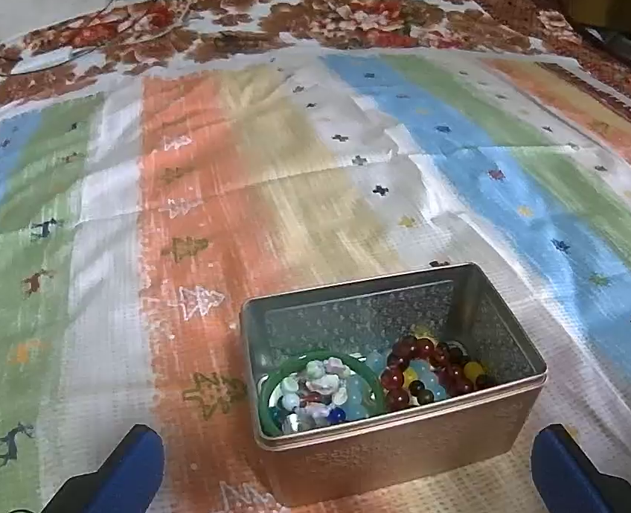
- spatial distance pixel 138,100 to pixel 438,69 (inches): 20.5
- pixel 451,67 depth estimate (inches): 31.4
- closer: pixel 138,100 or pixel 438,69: pixel 138,100
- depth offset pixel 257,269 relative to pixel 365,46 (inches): -19.5
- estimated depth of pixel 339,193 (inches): 17.5
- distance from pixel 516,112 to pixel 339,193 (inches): 15.2
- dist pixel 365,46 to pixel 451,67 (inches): 7.0
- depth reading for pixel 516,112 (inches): 25.3
